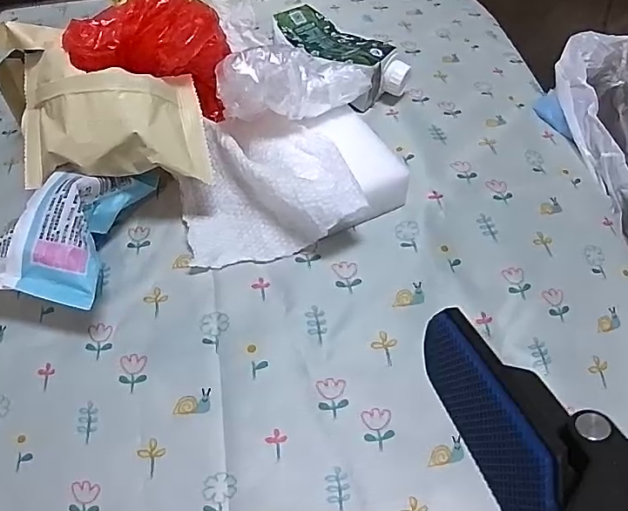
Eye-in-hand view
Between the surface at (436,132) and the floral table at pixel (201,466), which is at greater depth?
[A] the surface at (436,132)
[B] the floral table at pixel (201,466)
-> A
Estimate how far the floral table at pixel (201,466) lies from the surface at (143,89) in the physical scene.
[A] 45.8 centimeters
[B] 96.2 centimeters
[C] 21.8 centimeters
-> C
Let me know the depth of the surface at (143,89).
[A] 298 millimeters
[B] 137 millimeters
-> A
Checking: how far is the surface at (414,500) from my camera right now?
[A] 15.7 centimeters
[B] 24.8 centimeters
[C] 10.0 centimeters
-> B
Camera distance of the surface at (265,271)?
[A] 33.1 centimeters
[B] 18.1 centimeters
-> A
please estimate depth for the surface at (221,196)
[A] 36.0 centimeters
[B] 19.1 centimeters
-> A
